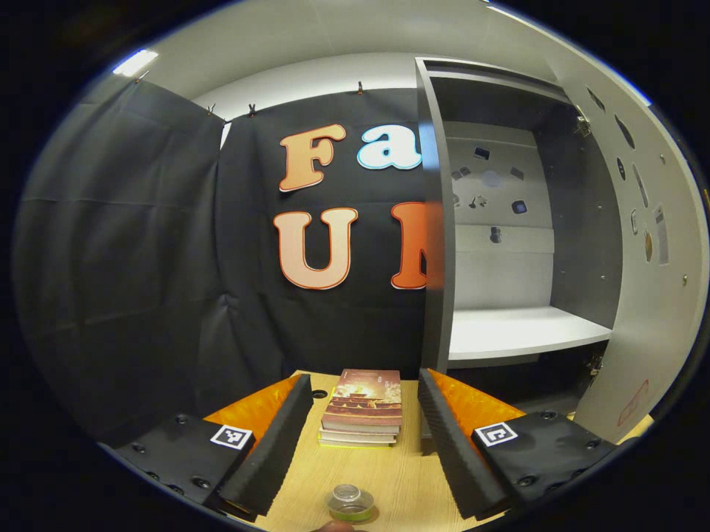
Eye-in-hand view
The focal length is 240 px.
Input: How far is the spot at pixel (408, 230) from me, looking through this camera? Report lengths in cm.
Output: The camera is 72.1 centimeters from the spot at pixel (408, 230).
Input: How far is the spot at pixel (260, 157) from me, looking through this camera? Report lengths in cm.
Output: The camera is 87.7 centimeters from the spot at pixel (260, 157).
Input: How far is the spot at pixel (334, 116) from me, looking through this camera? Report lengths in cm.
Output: The camera is 81.5 centimeters from the spot at pixel (334, 116).
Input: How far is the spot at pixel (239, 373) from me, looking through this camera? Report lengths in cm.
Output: The camera is 85.5 centimeters from the spot at pixel (239, 373).
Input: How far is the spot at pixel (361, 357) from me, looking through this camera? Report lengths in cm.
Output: The camera is 82.4 centimeters from the spot at pixel (361, 357).
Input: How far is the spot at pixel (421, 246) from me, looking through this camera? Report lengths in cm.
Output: The camera is 71.5 centimeters from the spot at pixel (421, 246).
